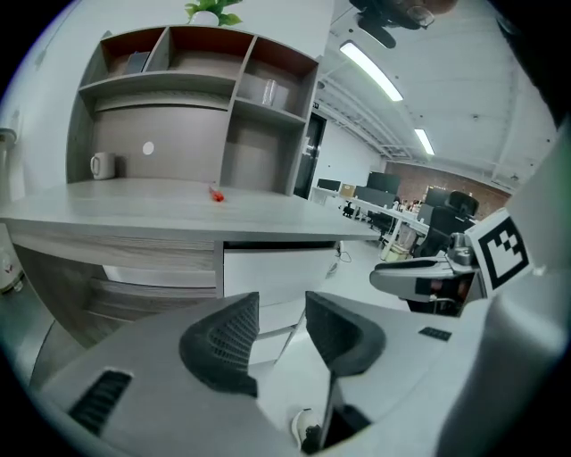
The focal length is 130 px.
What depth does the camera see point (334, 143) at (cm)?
317.5 cm.
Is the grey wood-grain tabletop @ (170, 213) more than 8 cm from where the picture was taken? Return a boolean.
True
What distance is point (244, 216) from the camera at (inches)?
6.5 in.
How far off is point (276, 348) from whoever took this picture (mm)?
396 mm.
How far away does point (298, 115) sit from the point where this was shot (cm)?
42.8 cm.
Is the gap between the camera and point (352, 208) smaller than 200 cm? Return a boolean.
False
